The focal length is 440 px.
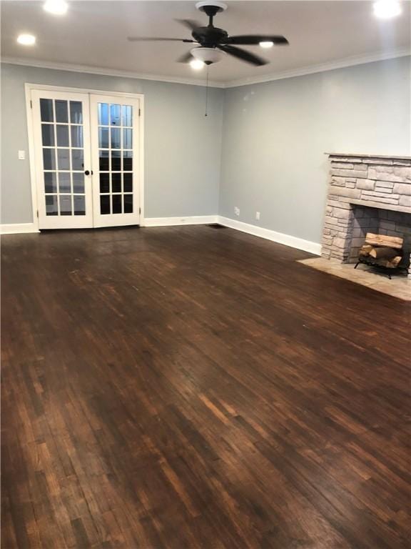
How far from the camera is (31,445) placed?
218cm

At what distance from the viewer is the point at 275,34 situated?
174 inches

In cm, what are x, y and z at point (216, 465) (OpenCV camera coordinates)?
(5, 91, 209)

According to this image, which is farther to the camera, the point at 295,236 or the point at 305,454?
the point at 295,236

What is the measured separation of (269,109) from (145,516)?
6452 mm

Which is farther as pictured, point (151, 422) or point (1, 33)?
point (1, 33)

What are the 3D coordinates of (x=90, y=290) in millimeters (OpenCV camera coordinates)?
(-1171, 163, 4445)

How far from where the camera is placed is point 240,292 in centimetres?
463

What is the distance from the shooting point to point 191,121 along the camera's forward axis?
7.84 meters

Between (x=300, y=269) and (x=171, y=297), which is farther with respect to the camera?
(x=300, y=269)

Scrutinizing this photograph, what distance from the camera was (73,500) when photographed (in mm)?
1849

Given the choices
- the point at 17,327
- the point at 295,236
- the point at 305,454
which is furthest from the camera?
the point at 295,236

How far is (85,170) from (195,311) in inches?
164

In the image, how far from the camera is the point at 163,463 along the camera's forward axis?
208cm

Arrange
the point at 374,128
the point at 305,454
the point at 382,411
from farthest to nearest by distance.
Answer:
the point at 374,128 → the point at 382,411 → the point at 305,454

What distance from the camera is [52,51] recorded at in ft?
18.5

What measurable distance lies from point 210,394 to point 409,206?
3463 mm

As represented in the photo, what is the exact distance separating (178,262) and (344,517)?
4.11 m

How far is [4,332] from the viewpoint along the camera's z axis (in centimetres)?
342

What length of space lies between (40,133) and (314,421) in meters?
6.07

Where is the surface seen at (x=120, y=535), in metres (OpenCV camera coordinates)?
(-0.33, 1.00, 1.69)

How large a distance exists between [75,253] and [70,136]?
7.29ft

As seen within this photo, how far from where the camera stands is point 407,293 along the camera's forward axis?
4.69m
